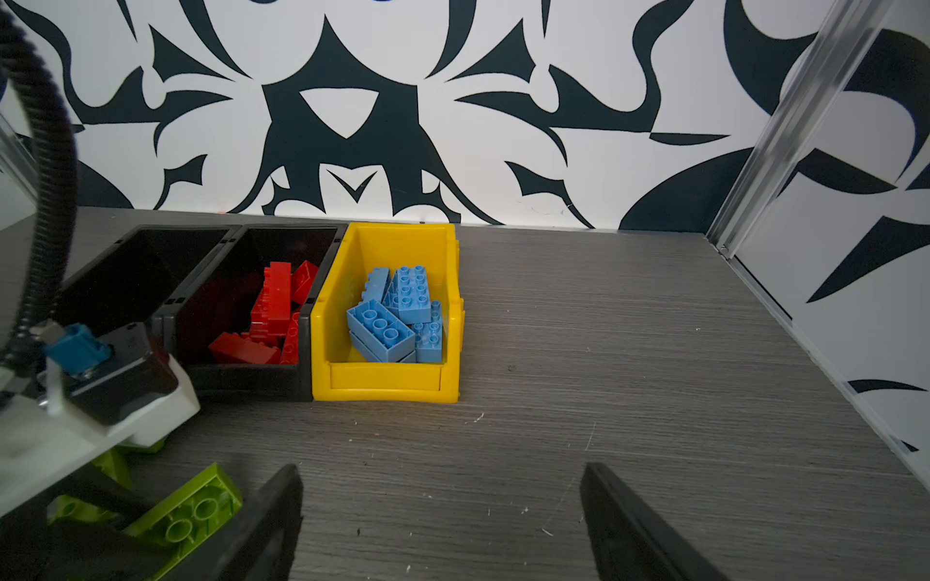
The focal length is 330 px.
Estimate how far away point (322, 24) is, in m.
0.416
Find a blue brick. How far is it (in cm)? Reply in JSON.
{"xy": [379, 329], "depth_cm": 28.8}
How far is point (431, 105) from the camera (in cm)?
45.4
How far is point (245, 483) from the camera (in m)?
0.247
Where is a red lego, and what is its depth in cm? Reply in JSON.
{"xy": [302, 279], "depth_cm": 34.2}
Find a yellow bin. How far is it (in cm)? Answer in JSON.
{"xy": [376, 245], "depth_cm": 36.7}
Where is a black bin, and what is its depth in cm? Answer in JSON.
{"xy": [214, 309], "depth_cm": 30.5}
